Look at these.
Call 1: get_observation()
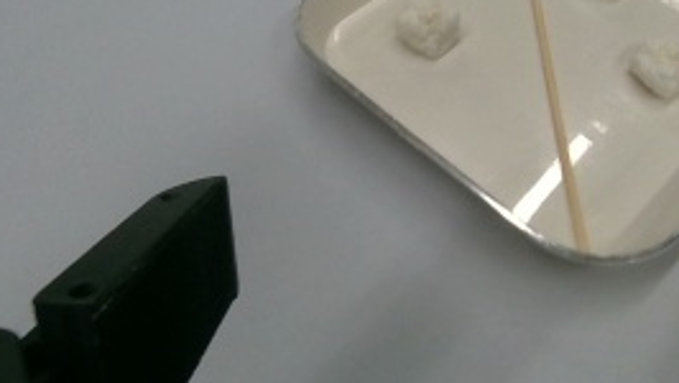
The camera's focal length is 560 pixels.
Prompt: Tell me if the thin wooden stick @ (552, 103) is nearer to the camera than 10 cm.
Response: no

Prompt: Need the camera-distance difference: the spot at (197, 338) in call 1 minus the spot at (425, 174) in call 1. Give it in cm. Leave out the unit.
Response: -9.3

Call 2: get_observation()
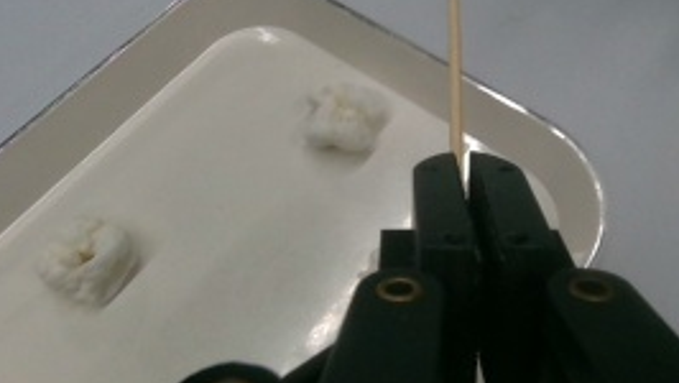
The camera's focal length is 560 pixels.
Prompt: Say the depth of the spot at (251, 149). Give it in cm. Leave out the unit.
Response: 17.7

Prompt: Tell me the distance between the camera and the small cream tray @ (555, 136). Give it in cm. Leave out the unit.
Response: 15.1

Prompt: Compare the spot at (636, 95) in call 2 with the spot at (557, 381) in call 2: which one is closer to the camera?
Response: spot at (557, 381) in call 2

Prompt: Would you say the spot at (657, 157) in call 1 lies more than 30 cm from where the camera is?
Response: no

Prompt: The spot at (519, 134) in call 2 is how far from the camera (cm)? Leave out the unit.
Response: 15.9

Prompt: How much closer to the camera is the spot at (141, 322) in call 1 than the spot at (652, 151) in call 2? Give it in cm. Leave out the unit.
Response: 9.3

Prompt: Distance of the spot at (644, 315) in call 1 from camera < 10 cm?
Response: no

